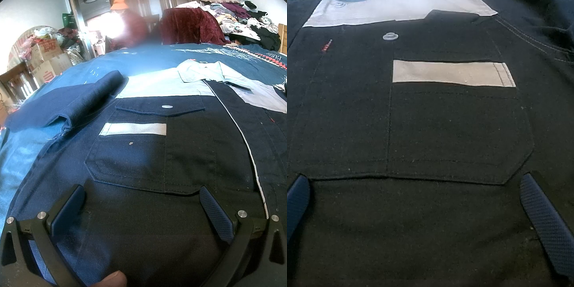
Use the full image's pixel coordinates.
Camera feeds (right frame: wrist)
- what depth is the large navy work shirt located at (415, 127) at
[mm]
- 119 mm
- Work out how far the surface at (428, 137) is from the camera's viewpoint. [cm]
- 11.6 cm
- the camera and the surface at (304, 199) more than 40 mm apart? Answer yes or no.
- Yes
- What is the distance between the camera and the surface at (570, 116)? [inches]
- 4.7 in
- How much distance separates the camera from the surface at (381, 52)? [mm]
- 154 mm
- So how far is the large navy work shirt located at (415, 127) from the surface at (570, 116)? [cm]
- 8.6 cm
